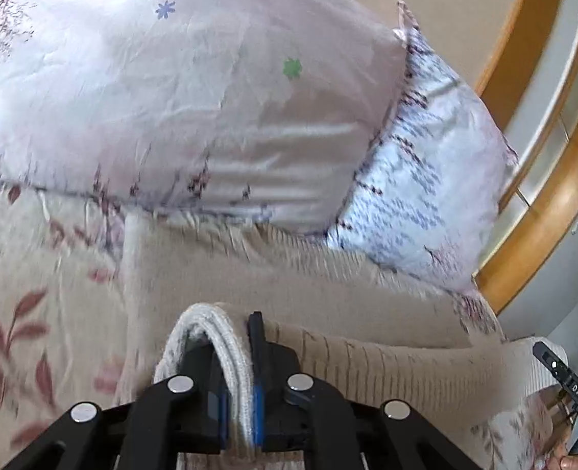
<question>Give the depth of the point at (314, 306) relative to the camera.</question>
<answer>roughly 33.3 centimetres</answer>
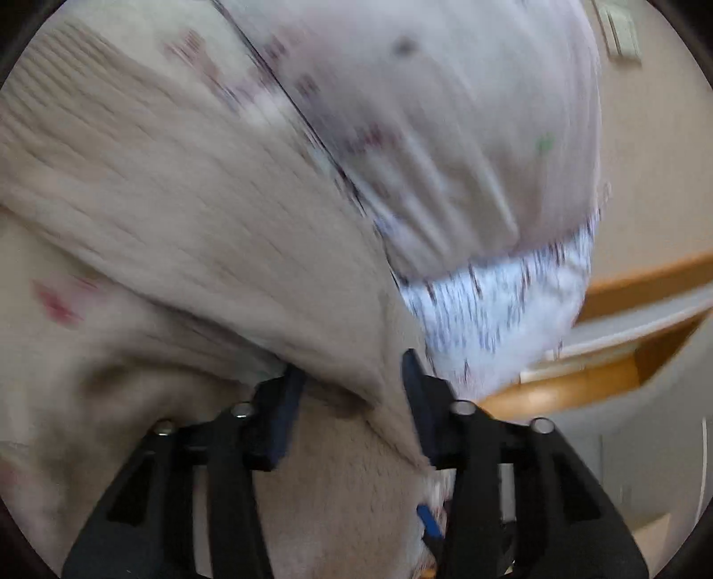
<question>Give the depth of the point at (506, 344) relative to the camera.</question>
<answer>roughly 42.1 centimetres</answer>
